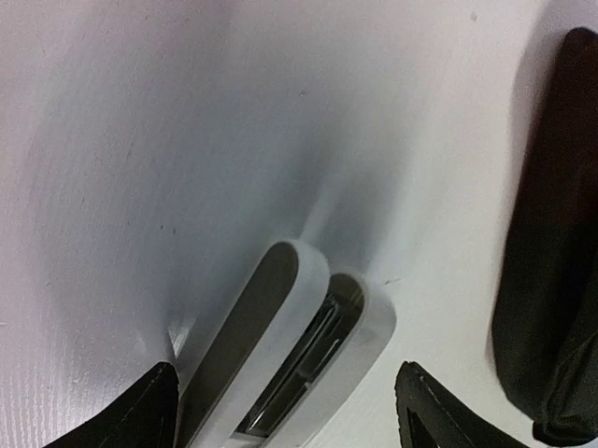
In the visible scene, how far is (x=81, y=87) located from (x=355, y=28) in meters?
0.09

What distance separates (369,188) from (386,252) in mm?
25

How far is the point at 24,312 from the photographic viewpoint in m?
0.08

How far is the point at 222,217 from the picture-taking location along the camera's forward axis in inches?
3.63

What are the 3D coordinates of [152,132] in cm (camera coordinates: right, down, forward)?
(-3.9, -2.4, 8.1)

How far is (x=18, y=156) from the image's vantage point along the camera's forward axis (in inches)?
2.74

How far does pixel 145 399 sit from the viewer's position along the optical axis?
0.226ft

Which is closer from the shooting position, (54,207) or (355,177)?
(54,207)

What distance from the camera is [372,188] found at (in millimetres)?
104

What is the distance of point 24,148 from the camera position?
0.229ft

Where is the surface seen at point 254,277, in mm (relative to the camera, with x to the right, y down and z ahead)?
(-11, 18, 96)

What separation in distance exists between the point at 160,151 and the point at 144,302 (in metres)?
0.05

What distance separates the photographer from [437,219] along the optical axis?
11.6 cm

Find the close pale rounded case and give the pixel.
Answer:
(290, 345)

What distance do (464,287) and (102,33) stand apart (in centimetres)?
17.1

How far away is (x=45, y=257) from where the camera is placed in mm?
78

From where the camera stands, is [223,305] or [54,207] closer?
[54,207]

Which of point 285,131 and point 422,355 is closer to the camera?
point 285,131
